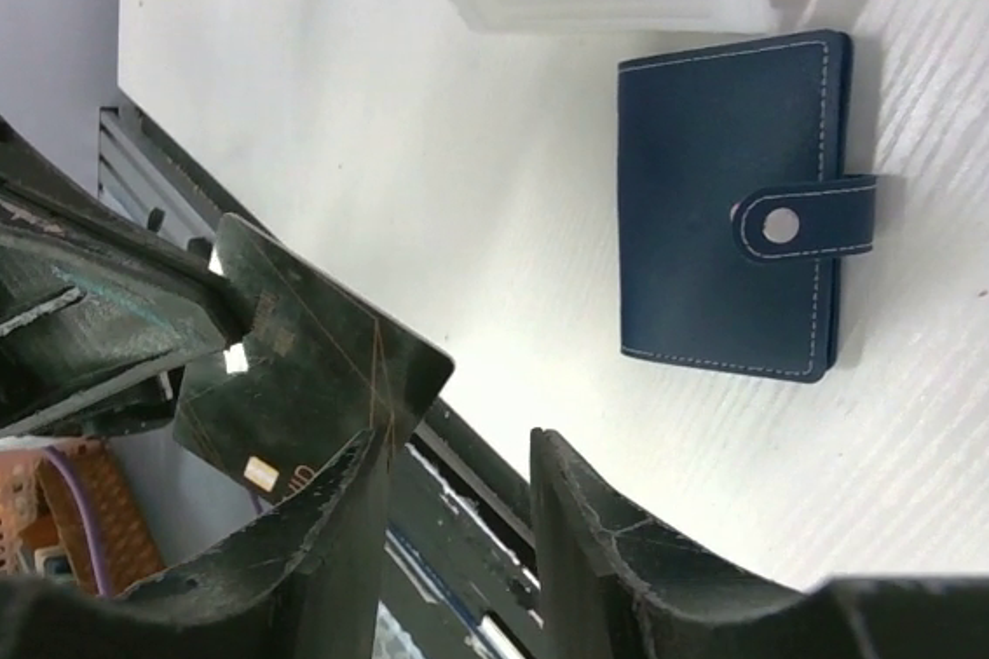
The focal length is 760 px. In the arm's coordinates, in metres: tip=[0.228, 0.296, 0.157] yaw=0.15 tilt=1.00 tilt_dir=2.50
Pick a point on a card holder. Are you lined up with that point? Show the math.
Card holder: at (742, 210)
Going straight down, the gripper lands at: (772, 343)
Offset right in the picture: about 0.000 m
Offset up in the picture: about 0.042 m
Picture right, in the arm's axes = (cos(yaw), sin(yaw)) = (cos(0.15), sin(0.15)) = (0.989, 0.149)
Picture up, in the arm's axes = (-sin(yaw), cos(yaw)) = (-0.149, 0.989)
Move = offset right * picture right + offset up * picture up = 0.000 * (0.989, 0.149) + 0.042 * (-0.149, 0.989) = (-0.006, 0.042) m
Target = tip + move = (0.228, 0.296) + (-0.006, 0.042) = (0.222, 0.338) m
Length of the move = sqrt((-0.006)^2 + 0.042^2) = 0.042 m
Lined up (within 0.02 m)? 0.042 >= 0.02, so no
